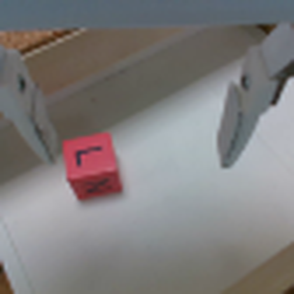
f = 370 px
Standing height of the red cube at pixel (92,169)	0.034 meters
